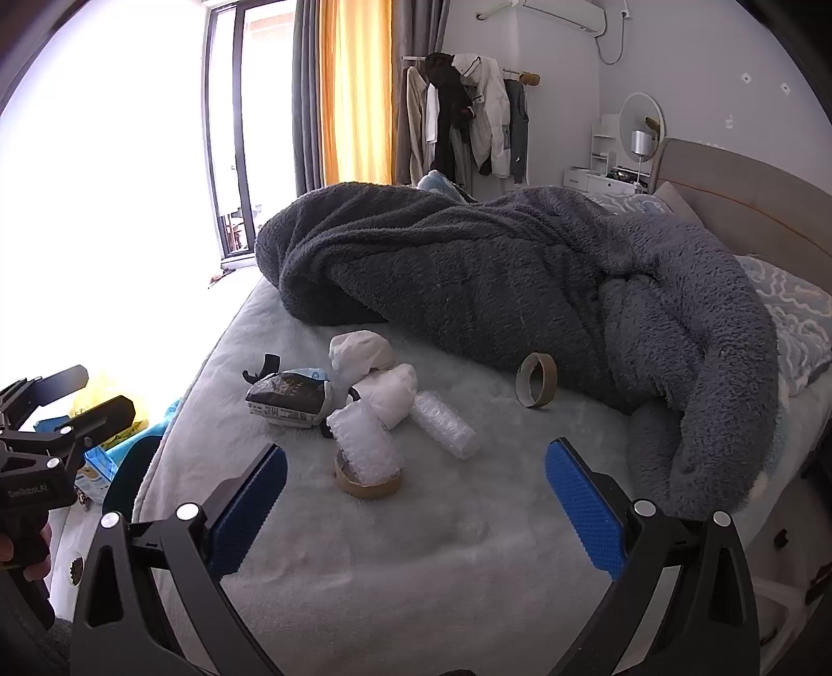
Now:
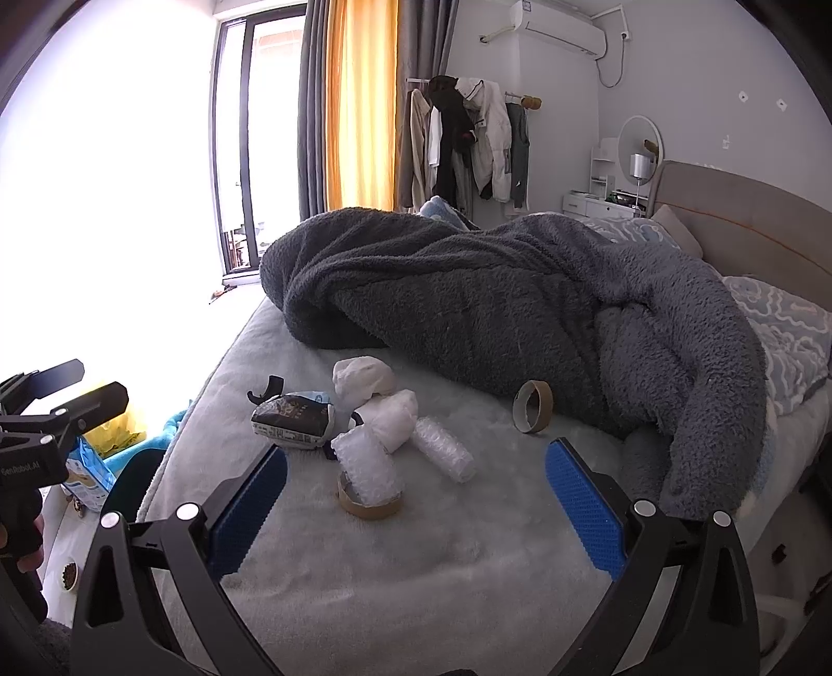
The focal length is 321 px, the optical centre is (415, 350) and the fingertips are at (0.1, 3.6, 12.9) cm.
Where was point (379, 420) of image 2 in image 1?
[377, 395]
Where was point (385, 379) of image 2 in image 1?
[382, 352]
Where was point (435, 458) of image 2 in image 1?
[436, 434]
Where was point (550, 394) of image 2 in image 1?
[554, 367]
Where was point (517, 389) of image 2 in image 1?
[520, 361]
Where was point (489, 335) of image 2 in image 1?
[491, 306]
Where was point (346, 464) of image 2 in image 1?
[342, 441]
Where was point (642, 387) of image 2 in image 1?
[651, 359]
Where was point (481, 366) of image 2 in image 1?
[482, 337]
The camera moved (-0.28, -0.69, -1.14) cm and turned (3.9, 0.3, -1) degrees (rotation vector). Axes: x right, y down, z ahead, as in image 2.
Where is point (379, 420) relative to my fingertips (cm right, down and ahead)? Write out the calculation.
Same point in image 1: (377, 395)
Lens distortion: small
Corrected for the turn = (377, 395) rotated by (-3.9, -0.3, 1) degrees = (374, 417)
Disparity in x = 374 − 379 = -5 px, too small to triangulate
Estimated depth ≈ 28.7 cm
Right of the camera = (x − centre x) × depth ÷ focal length = (379 − 415) × 28.7 ÷ 321 = -3.2 cm
Down from the camera = (y − centre y) × depth ÷ focal length = (420 − 350) × 28.7 ÷ 321 = 6.3 cm
From the fingertips = (right, down, depth) − fingertips = (-3.2, 6.3, 28.7) − (0.1, 3.6, 12.9) = (-3.3, 2.7, 15.8) cm
Between the fingers? no
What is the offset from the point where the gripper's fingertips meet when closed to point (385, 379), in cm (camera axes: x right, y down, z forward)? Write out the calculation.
Same point in image 1: (382, 352)
Lens distortion: small
Corrected for the turn = (382, 352) rotated by (-3.9, -0.3, 1) degrees = (380, 373)
Disparity in y = 373 − 379 = -6 px, too small to triangulate
Estimated depth ≈ 32.7 cm
Right of the camera = (x − centre x) × depth ÷ focal length = (385 − 415) × 32.7 ÷ 321 = -3.1 cm
Down from the camera = (y − centre y) × depth ÷ focal length = (379 − 350) × 32.7 ÷ 321 = 3.0 cm
From the fingertips = (right, down, depth) − fingertips = (-3.1, 3.0, 32.7) − (0.1, 3.6, 12.9) = (-3.2, -0.6, 19.8) cm
Between the fingers? no
